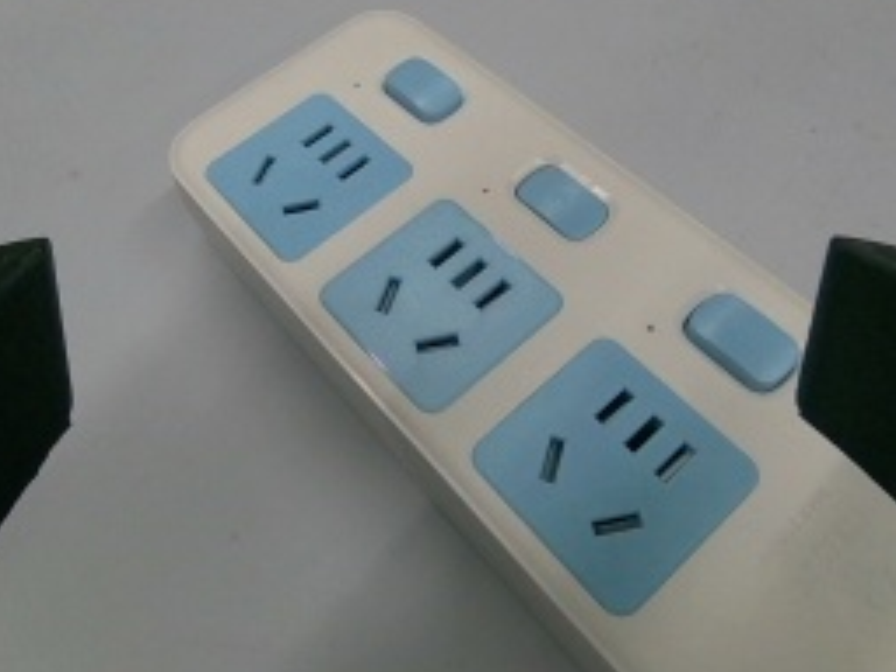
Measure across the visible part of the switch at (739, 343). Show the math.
Real span ≈ 1.2 cm
Opposite edges: (721, 367), (762, 315)
Span in the image = √((762 - 721)² + (367 - 315)²) = 66 px
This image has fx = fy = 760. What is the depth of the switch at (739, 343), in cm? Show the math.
Depth = focal length · real span / span in the image = 760 · 1.2 / 66 = 13.8 cm
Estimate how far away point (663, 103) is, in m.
0.195
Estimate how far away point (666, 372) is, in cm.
13.2
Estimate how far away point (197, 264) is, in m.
0.189
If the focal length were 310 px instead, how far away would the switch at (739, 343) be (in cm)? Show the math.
Depth = focal length · real span / span in the image = 310 · 1.2 / 66 = 5.6 cm
